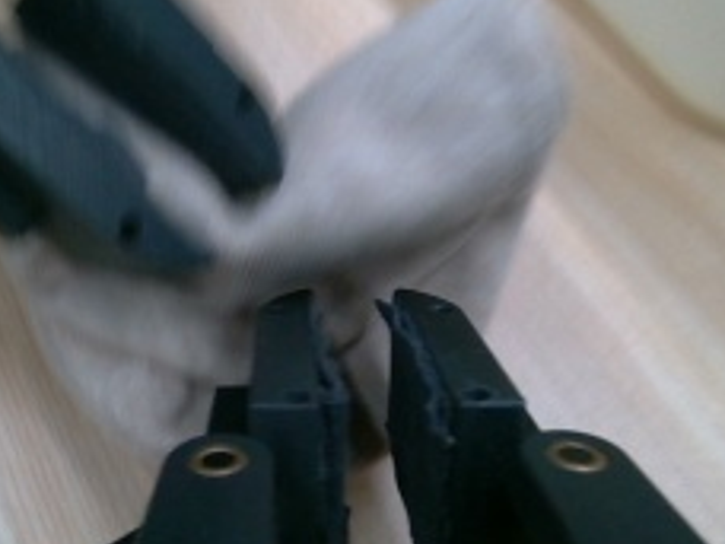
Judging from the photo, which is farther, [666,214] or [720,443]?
[666,214]

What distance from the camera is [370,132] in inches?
3.68

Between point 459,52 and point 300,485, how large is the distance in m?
0.055

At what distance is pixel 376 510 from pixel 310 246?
0.168 ft

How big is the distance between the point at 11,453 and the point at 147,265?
0.050 m

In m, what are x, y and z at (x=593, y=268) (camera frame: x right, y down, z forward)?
(0.046, 0.000, 0.145)

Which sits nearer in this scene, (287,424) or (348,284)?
(287,424)

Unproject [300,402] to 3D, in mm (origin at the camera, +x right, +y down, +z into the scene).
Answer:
(-6, 13, 67)

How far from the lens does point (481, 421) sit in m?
0.068

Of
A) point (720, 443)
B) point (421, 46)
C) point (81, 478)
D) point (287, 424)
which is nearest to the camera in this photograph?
point (287, 424)

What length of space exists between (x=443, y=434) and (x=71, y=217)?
4.9 centimetres

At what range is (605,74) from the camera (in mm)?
172

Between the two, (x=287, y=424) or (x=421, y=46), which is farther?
(x=421, y=46)

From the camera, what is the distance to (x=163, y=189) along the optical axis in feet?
0.288

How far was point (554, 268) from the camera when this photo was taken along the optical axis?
0.471 ft

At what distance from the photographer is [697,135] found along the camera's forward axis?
0.547ft

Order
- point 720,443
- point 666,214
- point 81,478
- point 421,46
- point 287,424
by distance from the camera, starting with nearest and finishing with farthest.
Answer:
1. point 287,424
2. point 421,46
3. point 81,478
4. point 720,443
5. point 666,214

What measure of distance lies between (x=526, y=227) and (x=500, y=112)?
0.060m

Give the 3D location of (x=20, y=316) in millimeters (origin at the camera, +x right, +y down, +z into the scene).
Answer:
(-62, 8, 120)

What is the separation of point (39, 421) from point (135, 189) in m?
0.055

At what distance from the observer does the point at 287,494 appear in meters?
0.066

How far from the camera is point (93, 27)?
81 millimetres

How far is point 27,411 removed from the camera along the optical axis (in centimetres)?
11.2
